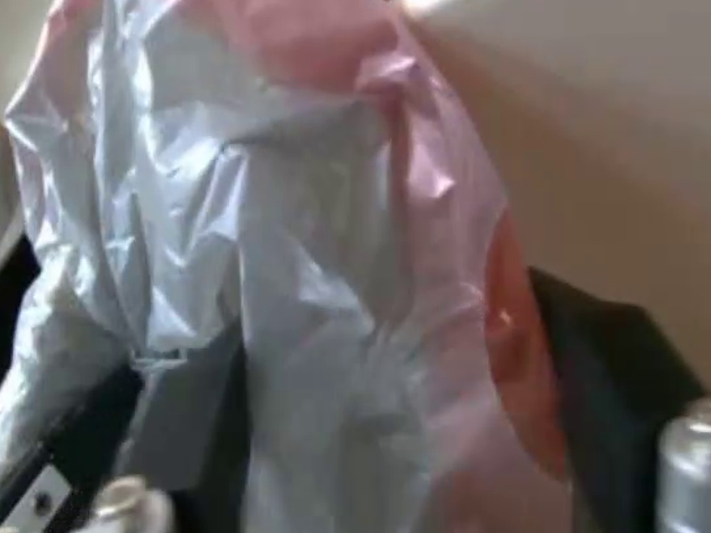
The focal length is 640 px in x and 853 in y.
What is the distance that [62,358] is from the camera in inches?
7.71

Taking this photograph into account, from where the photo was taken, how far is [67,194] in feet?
0.458

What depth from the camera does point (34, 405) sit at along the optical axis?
19.7 cm

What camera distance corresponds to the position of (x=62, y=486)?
0.194m

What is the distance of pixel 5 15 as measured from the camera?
1.409 feet

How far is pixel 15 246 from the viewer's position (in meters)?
0.588

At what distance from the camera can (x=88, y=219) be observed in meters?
0.141
